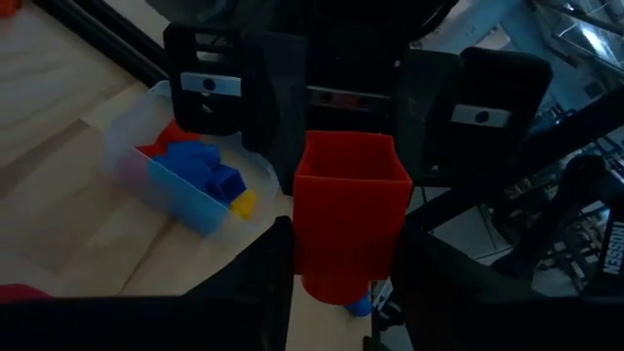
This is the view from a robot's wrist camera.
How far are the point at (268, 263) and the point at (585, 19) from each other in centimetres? 567.6
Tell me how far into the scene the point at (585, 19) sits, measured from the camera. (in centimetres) 403.0
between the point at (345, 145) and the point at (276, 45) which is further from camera point at (276, 45)
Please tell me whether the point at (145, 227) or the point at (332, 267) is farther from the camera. point at (145, 227)
